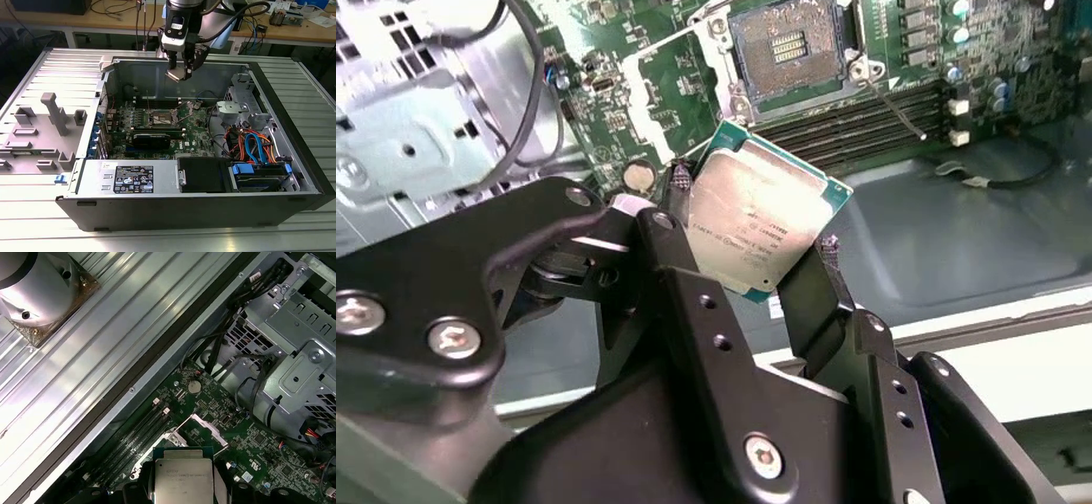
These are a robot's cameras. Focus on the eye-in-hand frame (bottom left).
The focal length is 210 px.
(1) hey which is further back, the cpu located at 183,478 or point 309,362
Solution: Point 309,362.
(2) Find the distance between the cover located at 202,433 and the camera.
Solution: 31.1 cm.
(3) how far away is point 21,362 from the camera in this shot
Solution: 36.6 cm.
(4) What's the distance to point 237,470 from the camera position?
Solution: 30.3 cm.
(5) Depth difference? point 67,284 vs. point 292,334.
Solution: 9.7 cm.
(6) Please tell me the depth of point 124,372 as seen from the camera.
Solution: 36.0 cm.
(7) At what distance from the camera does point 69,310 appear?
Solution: 36.3 cm.
